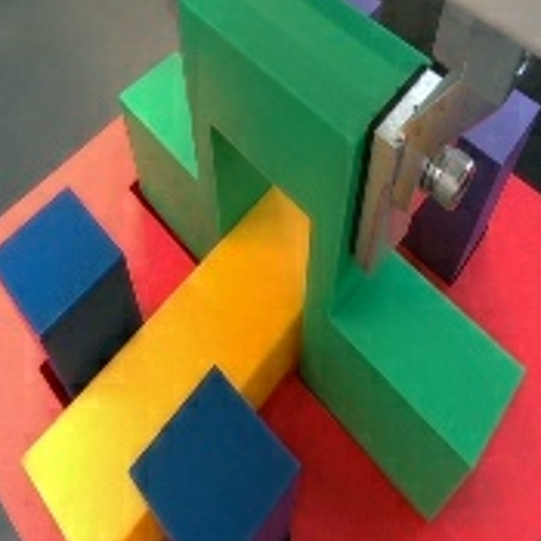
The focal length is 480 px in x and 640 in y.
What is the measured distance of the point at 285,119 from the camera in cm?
11.8

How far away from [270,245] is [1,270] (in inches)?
3.50

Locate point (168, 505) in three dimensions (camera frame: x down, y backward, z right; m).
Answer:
(0.042, -0.114, -0.024)

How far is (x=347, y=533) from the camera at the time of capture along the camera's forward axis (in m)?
0.164

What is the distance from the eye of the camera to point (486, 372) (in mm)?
141

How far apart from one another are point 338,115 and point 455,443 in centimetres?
7.5

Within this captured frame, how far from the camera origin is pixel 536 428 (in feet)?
0.592

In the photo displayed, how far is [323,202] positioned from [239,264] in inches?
2.35

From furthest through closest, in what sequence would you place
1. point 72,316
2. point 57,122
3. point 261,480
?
point 57,122 > point 72,316 > point 261,480

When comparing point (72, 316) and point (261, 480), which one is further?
point (72, 316)

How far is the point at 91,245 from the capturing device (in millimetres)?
146

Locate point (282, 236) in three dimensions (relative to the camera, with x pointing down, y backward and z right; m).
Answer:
(-0.010, -0.181, 0.005)

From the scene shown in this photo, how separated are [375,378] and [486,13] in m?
0.090

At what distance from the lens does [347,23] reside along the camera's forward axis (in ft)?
0.404

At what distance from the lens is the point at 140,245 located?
21.3cm

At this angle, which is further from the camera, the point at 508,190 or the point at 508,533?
the point at 508,190

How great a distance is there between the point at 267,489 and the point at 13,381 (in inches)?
4.76

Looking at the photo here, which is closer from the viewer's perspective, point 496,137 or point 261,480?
point 261,480

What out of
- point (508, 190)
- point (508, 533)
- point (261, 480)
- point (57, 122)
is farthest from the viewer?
point (57, 122)

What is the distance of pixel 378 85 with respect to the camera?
11.3 cm

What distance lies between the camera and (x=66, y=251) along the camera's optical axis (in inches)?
5.71

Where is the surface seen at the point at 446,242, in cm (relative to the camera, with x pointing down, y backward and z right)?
(-0.8, -19.5, 7.1)

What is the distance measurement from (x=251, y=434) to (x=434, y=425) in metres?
0.052
